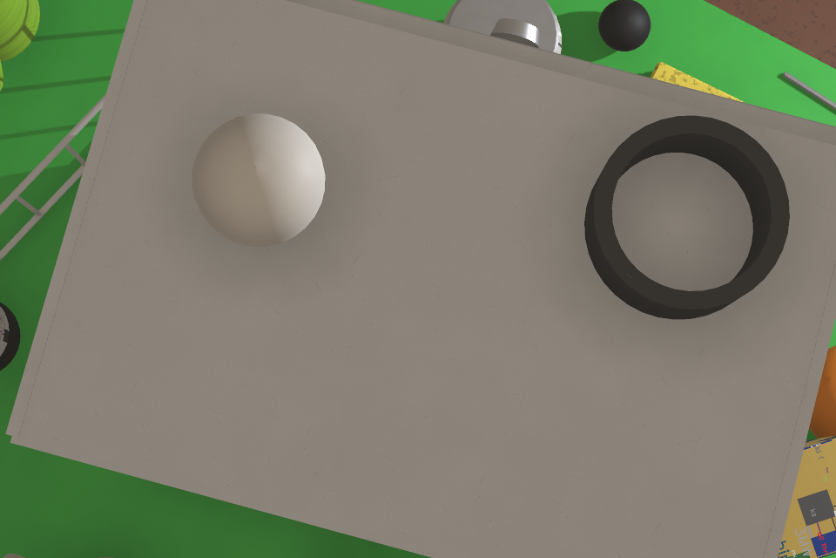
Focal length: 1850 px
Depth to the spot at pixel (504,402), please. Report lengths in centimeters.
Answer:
about 91.9 centimetres
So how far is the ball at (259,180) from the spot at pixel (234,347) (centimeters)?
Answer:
about 9.9 centimetres
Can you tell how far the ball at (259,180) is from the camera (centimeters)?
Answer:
about 86.8 centimetres
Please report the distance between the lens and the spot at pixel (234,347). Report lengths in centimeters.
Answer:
about 92.2 centimetres
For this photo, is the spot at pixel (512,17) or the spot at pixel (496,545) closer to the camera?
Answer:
the spot at pixel (496,545)
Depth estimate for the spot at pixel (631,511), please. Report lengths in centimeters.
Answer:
about 91.3 centimetres
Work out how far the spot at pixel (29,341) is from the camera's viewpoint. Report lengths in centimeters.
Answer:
about 140.3 centimetres
